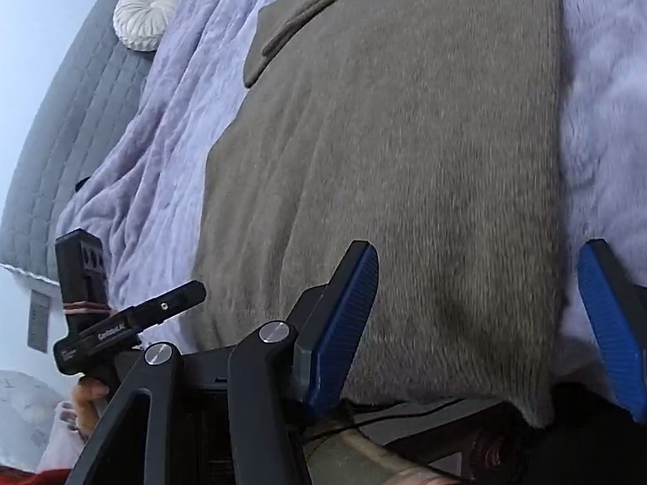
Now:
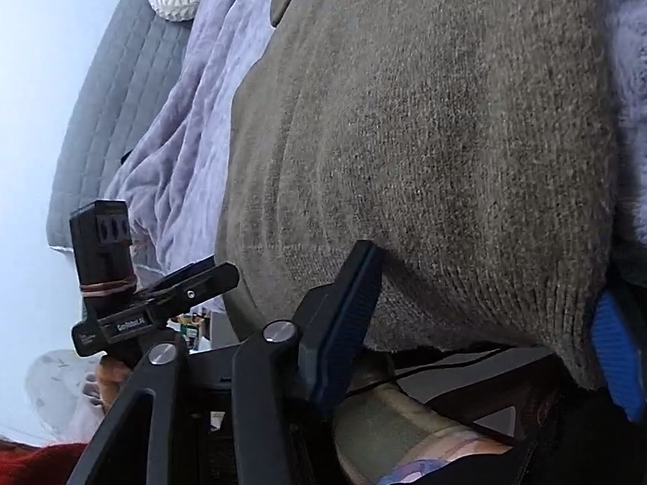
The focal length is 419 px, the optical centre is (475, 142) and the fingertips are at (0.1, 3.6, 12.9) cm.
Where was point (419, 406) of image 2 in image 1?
[382, 449]
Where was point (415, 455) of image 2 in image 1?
out of view
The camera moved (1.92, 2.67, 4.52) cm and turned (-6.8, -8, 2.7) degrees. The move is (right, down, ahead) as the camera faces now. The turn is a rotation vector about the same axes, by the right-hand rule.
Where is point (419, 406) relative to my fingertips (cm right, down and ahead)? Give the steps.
In image 1: (382, 449)
Lens distortion: too large to triangulate
Depth ~ 28.2 cm
Right of the camera ~ -4.5 cm
Down from the camera ~ 20.8 cm
From the fingertips = (right, down, depth) - fingertips = (-4.5, 20.8, 28.2) - (0.1, 3.6, 12.9) = (-4.6, 17.2, 15.3) cm
Is that point where the fingertips would close? no
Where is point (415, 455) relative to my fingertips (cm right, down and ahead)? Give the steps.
In image 1: out of view, so can't triangulate
Depth ~ 23.3 cm
Right of the camera ~ -4.2 cm
Down from the camera ~ 22.1 cm
From the fingertips = (right, down, depth) - fingertips = (-4.2, 22.1, 23.3) - (0.1, 3.6, 12.9) = (-4.3, 18.5, 10.4) cm
Is that point where the fingertips would close? no
